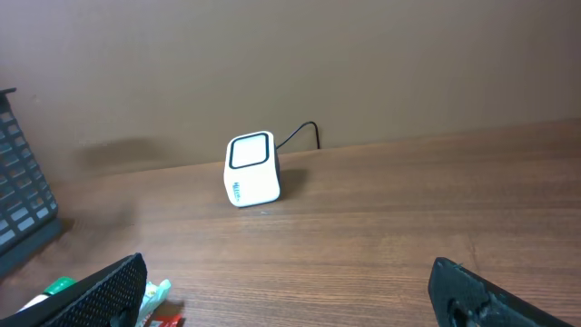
**Question:** Find the depth of point (286, 74). Measure in cm. Leave out the unit.
**Answer:** 58.5

**Question:** Find the distance between point (93, 17) and the camera. Measure in cm. Leave out the unit.
**Answer:** 61.9

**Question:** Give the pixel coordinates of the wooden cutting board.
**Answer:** no wooden cutting board in this image

**Question:** Find the scanner. Give the pixel, then the depth in cm.
**Answer:** (251, 170), 48.6 centimeters

